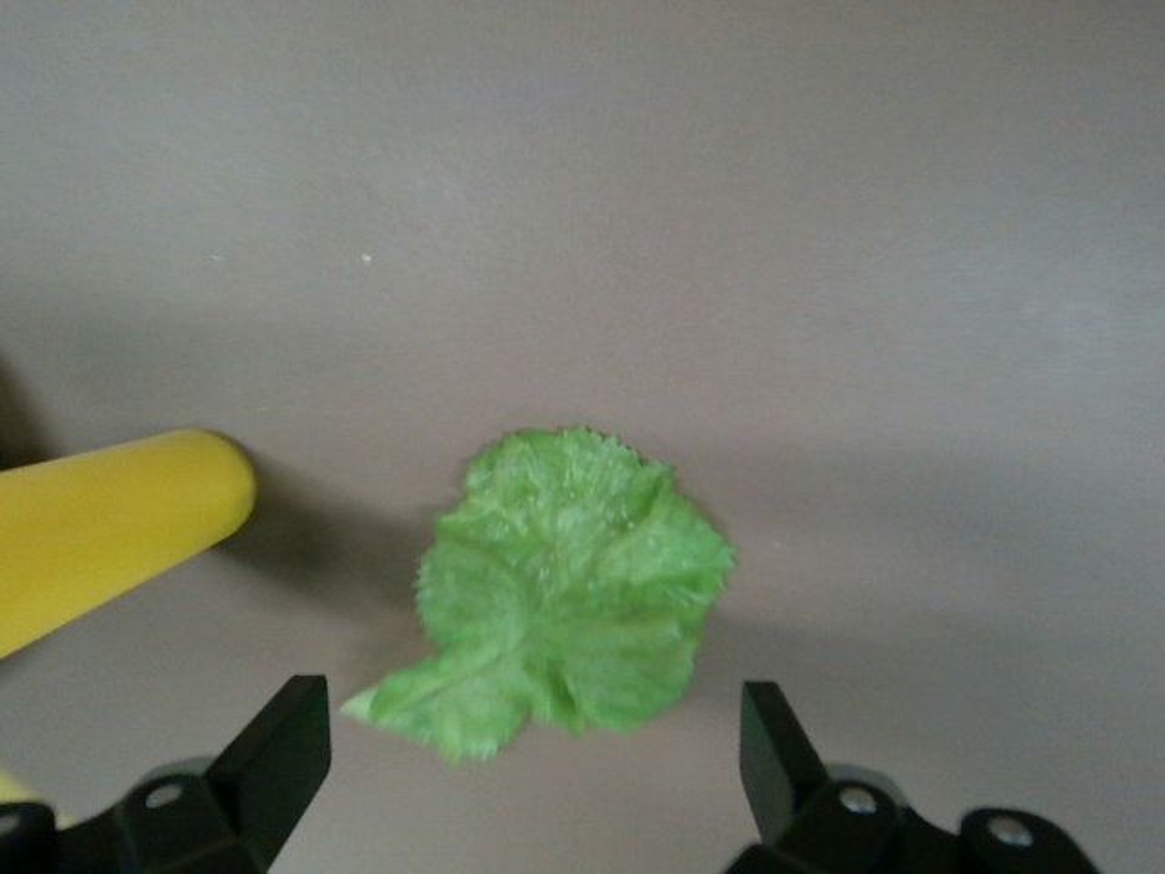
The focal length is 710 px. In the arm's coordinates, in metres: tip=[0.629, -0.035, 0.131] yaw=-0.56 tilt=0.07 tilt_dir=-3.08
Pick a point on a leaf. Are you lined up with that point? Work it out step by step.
Leaf: at (572, 578)
Going straight down, the gripper lands at: (573, 546)
Gap right in the picture ≈ -0.001 m
Gap up in the picture ≈ -0.012 m
Picture right, in the arm's axes = (cos(yaw), sin(yaw)) = (cos(-0.56), sin(-0.56)) = (0.847, -0.531)
Picture up, in the arm's axes = (-sin(yaw), cos(yaw)) = (0.531, 0.847)
Move = gap right × picture right + gap up × picture up = -0.001 × (0.847, -0.531) + (-0.012) × (0.531, 0.847) = (-0.007, -0.010) m
Goal = tip + move = (0.629, -0.035) + (-0.007, -0.010) = (0.622, -0.045) m
Length of the move = √((-0.007)² + (-0.010)²) = 0.012 m
Lined up (within 0.02 m)? 0.012 < 0.02, so yes
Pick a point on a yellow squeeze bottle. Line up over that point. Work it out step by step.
Yellow squeeze bottle: at (95, 523)
Going straight down, the gripper lands at: (573, 546)
Gap right in the picture ≈ -0.133 m
Gap up in the picture ≈ 0.031 m
Picture right, in the arm's axes = (cos(yaw), sin(yaw)) = (cos(-0.56), sin(-0.56)) = (0.847, -0.531)
Picture up, in the arm's axes = (-sin(yaw), cos(yaw)) = (0.531, 0.847)
Move = gap right × picture right + gap up × picture up = -0.133 × (0.847, -0.531) + 0.031 × (0.531, 0.847) = (-0.096, 0.097) m
Goal = tip + move = (0.629, -0.035) + (-0.096, 0.097) = (0.533, 0.062) m
Length of the move = √((-0.096)² + 0.097²) = 0.136 m
Lined up to begin with (within 0.02 m)? 0.136 ≥ 0.02, so no
